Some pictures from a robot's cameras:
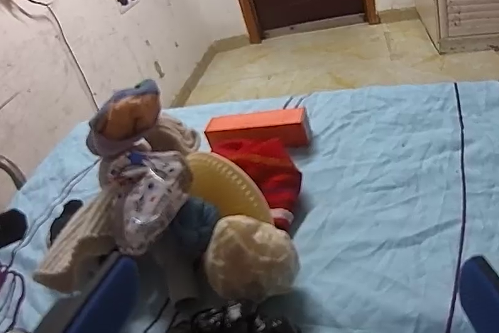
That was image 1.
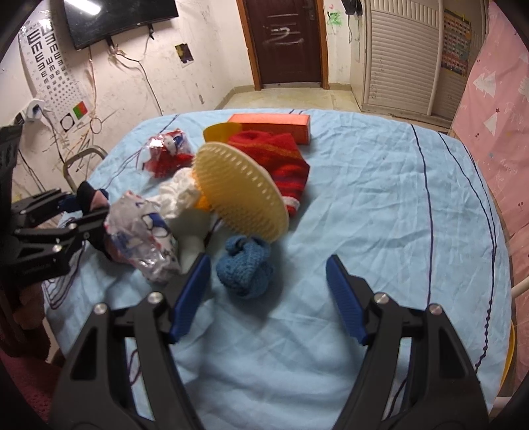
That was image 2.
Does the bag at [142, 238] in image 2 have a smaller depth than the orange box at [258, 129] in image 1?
Yep

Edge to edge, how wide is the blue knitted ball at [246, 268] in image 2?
32 mm

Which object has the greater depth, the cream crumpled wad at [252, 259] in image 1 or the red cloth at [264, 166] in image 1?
The red cloth

